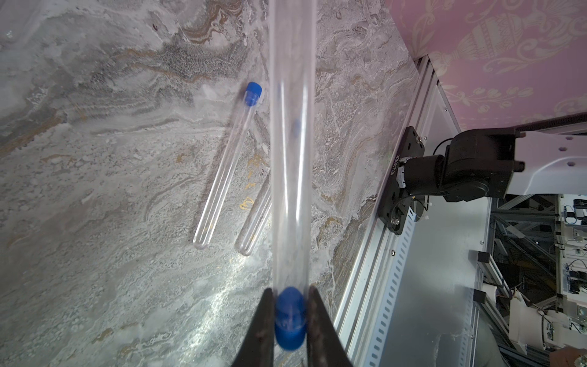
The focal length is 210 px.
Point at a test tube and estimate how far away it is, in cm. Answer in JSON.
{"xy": [245, 111], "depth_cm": 22.0}
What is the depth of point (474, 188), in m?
0.273
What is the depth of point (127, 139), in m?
0.162
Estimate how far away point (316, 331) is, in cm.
6.9
